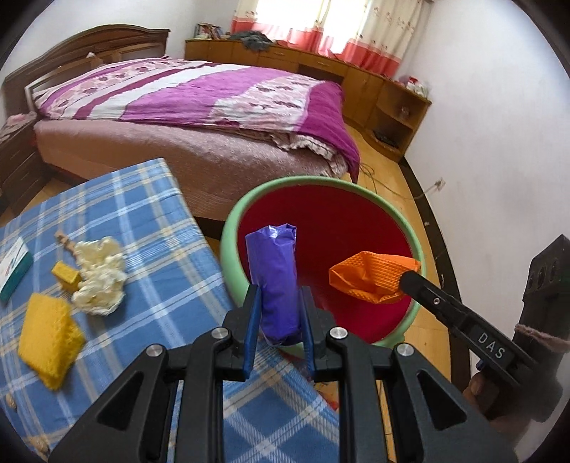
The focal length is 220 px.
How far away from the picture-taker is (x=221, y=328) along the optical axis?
3.17 inches

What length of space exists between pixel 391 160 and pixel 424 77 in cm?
114.4

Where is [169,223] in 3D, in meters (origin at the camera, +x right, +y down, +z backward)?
(-0.136, -0.015, -0.237)

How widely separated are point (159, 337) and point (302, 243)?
280mm

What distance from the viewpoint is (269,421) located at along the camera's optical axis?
12.9 centimetres

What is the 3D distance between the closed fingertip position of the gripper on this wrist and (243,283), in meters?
0.06

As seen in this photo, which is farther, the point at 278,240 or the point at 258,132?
the point at 258,132

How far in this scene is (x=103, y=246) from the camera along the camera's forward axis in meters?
0.15

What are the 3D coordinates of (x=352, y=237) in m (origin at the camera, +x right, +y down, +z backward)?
(0.115, 0.003, -0.346)

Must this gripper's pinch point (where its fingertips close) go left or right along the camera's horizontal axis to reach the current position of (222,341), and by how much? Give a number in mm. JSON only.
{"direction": "left", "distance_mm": 23}

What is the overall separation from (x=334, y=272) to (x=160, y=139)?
0.68 m

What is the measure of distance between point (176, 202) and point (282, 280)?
212mm

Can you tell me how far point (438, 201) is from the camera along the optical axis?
1.27 metres

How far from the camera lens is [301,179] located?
297 mm

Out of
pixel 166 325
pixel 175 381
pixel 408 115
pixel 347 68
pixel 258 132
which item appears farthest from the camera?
pixel 347 68

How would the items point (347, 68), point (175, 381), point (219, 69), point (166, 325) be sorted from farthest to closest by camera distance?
point (347, 68) > point (219, 69) > point (166, 325) > point (175, 381)

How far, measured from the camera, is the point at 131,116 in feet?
1.97

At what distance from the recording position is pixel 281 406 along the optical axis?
0.459 feet

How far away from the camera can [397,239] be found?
0.926 feet

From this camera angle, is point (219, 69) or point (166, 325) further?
point (219, 69)

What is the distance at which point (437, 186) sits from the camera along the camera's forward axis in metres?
1.30

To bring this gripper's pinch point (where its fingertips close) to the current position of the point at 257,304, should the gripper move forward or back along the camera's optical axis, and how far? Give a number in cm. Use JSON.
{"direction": "back", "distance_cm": 2.7}

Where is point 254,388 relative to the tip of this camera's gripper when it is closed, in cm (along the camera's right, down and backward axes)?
(-2.3, 9.0, -1.6)

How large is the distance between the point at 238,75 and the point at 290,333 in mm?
1555

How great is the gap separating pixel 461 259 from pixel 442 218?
14.57 inches

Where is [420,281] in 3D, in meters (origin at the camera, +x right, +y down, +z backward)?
(0.108, 0.036, -0.144)

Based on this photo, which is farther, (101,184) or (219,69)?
(219,69)
